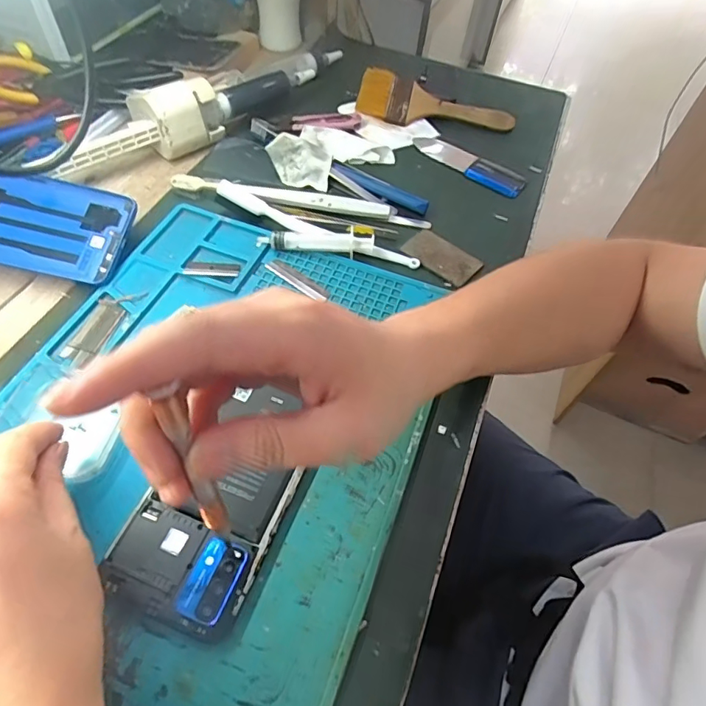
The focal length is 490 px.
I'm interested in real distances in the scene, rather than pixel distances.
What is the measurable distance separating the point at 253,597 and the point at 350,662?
5.6cm

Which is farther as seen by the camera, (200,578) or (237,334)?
(200,578)

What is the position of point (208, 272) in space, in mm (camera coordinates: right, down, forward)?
(-108, -60, 364)

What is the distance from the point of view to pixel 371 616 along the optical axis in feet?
0.809

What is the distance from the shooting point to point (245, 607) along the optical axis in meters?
0.242

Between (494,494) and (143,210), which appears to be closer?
(143,210)

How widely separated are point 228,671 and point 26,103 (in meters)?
0.505

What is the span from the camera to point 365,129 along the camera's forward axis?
0.486 metres

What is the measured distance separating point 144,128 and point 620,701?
0.540 m

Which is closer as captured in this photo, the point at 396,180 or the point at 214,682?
the point at 214,682

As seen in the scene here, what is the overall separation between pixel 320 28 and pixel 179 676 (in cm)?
65.6

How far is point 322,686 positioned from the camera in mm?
226

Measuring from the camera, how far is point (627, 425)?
115.1 centimetres

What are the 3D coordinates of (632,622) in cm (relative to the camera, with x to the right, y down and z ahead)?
(17.5, 16.8, 30.4)

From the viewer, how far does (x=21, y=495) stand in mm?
184

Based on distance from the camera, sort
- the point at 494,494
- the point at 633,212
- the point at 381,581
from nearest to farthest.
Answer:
the point at 381,581, the point at 494,494, the point at 633,212

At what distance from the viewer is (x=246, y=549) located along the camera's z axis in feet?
0.819

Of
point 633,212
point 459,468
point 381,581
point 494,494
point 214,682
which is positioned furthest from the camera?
point 633,212

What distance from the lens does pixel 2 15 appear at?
48.8cm

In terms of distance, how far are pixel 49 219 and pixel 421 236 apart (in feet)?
0.938

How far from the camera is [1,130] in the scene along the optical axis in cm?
43.1

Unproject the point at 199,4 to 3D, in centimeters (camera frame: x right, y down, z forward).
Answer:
(-17.1, -38.9, 54.2)

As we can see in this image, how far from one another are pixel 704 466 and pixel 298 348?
1.321m
